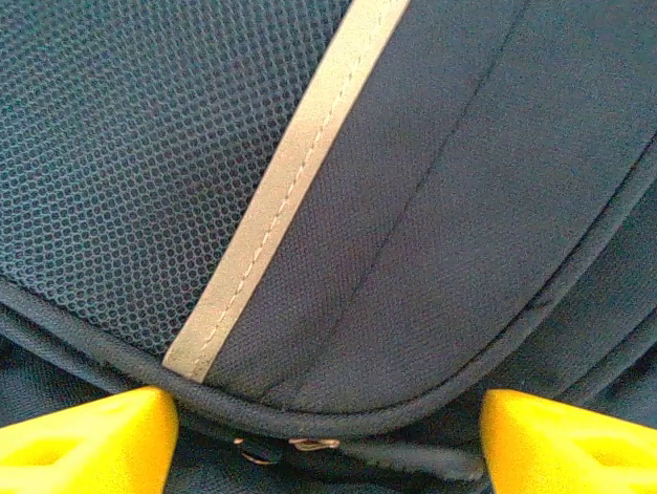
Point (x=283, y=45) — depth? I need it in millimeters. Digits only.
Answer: 79
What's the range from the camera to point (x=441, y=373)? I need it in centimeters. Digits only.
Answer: 9.6
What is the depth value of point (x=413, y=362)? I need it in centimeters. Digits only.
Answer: 9.5
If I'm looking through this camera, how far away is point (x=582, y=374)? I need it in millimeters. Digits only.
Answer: 111
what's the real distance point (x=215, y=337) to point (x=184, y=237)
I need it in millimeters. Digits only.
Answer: 23
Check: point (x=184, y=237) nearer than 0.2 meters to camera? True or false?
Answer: True.
